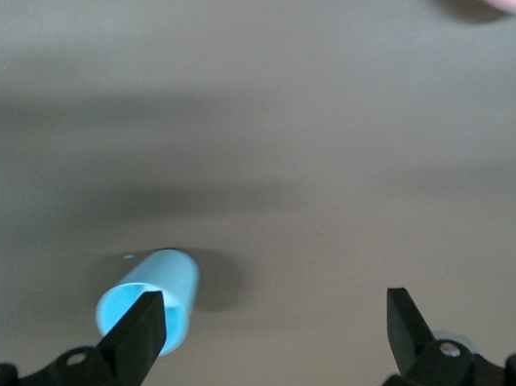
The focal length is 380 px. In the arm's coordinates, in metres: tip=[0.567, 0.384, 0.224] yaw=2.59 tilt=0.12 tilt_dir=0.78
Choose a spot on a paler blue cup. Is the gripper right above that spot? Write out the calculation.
Paler blue cup: at (169, 271)
Where the gripper would land: (296, 163)
Gap right in the image ≈ -0.119 m
Gap up in the image ≈ -0.089 m
Image right, in the arm's axes = (cos(yaw), sin(yaw)) = (cos(2.59), sin(2.59)) = (-0.852, 0.524)
Image up, in the arm's axes = (-sin(yaw), cos(yaw)) = (-0.524, -0.852)
Move = gap right × image right + gap up × image up = -0.119 × (-0.852, 0.524) + (-0.089) × (-0.524, -0.852) = (0.148, 0.013) m
Goal = tip + move = (0.567, 0.384) + (0.148, 0.013) = (0.715, 0.397) m
Length of the move = √(0.148² + 0.013²) = 0.149 m
Lined up (within 0.02 m)? 0.149 ≥ 0.02, so no
